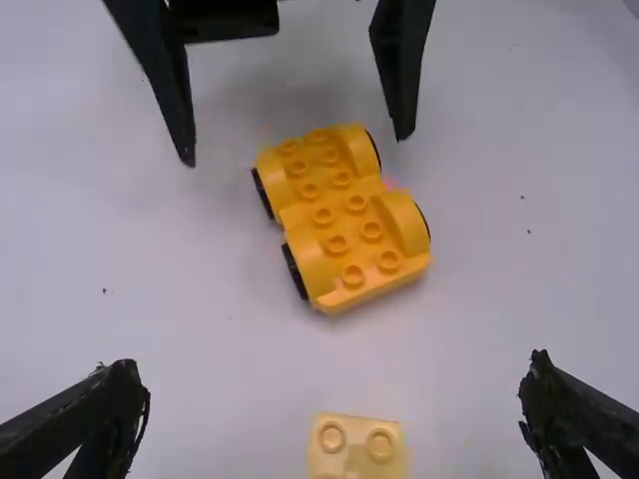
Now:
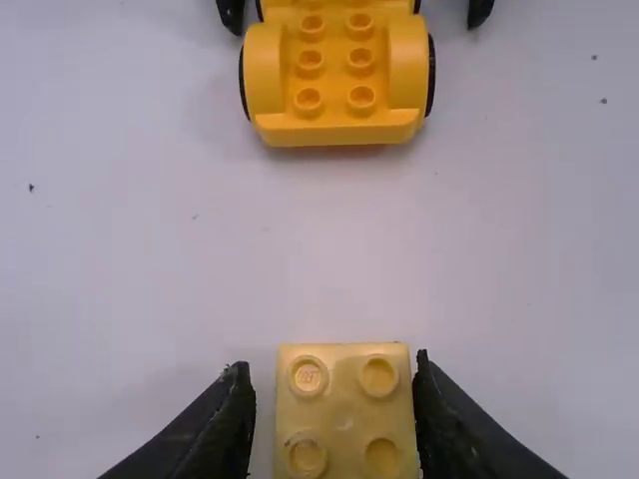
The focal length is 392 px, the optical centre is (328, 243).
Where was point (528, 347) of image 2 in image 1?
[469, 423]
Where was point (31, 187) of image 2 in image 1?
[103, 288]
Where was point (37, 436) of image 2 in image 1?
out of view
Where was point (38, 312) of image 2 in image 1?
hidden
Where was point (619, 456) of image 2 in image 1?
out of view
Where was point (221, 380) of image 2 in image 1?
on the gripper
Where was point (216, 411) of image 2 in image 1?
on the gripper
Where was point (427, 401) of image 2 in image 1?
on the gripper
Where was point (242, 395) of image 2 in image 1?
on the gripper
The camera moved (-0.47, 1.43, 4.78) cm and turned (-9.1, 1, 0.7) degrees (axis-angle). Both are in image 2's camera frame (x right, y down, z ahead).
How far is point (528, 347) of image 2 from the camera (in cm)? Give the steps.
Same point in image 1: (469, 423)
Lens distortion: small
With the camera's turn undone = (469, 423) rotated by (9.1, -1, -0.7) degrees = (455, 350)
Shift in x = 455 - 528 = -73 px
Pixels from centre = 455 - 328 = 127 px
Depth = (focal length × move right - pixels from centre × move ahead) / shift = (392 × (-0.47) - 127 × 4.78) / (-73) = (-184.24 - 607.06) / (-73) = -791.3 / (-73) = 10.8 cm
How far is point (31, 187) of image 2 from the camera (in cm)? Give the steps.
Same point in image 1: (103, 288)
Lens distortion: small
With the camera's turn undone = (103, 288) rotated by (9.1, -1, -0.7) degrees = (95, 228)
Shift in x = 95 - 31 = 64 px
Pixels from centre = 95 - 328 = -233 px
Depth = (focal length × move right - pixels from centre × move ahead) / shift = (392 × (-0.47) - (-233) × 4.78) / 64 = (-184.24 - (-1113.74)) / 64 = 929.5 / 64 = 14.5 cm
